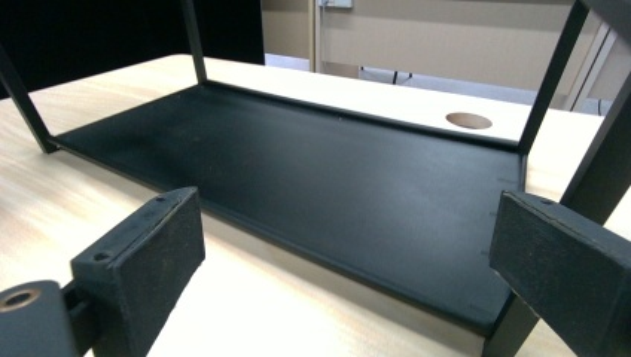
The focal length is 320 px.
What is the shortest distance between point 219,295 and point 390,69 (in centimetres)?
142.3

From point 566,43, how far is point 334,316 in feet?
0.997

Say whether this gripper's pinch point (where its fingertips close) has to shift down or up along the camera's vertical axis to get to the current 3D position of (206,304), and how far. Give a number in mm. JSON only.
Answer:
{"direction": "down", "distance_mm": 71}

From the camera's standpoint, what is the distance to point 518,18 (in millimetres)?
1103

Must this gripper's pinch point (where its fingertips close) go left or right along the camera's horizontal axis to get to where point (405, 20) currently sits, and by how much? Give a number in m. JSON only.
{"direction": "right", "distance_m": 0.355}

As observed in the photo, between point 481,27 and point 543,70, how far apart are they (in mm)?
269

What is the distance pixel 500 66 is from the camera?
1212mm

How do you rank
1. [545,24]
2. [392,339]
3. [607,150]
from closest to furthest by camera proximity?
[607,150], [392,339], [545,24]

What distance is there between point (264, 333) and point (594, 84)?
4.620ft

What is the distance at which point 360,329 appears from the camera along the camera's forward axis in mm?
183

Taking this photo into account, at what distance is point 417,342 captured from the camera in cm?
17.7

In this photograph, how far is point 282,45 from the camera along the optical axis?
170.5 centimetres

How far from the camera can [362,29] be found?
4.649ft

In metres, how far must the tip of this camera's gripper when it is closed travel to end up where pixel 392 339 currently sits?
0.110

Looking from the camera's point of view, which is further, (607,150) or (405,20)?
(405,20)

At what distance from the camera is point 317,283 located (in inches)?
8.33

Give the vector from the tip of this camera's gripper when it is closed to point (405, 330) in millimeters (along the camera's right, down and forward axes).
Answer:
(42, 80, 70)

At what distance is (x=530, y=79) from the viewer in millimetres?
1184

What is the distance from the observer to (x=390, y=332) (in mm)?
182

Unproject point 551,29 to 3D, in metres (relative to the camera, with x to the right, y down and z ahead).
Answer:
(0.788, -0.499, 1.071)

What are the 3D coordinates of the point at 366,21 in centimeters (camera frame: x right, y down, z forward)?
(22.2, -67.6, 138.7)

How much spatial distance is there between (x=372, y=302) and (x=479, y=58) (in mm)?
1308

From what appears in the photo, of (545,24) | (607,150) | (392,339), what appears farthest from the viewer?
(545,24)

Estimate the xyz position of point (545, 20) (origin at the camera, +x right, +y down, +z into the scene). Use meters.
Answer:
(0.765, -0.527, 1.067)

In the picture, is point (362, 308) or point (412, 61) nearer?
point (362, 308)

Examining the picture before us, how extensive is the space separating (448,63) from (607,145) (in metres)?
1.324
